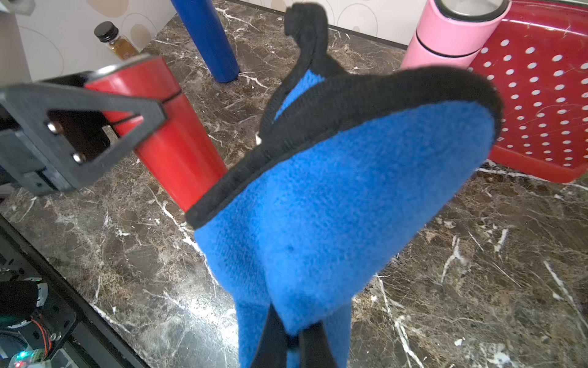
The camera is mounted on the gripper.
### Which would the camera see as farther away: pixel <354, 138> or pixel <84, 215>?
I'd go with pixel <84, 215>.

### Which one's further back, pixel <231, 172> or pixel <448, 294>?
The farther one is pixel <448, 294>.

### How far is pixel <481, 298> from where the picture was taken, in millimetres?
Roughly 288 mm.

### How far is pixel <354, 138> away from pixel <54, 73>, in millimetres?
roughly 759 mm

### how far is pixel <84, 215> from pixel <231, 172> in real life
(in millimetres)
About 515 mm.

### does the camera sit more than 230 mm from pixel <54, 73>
yes

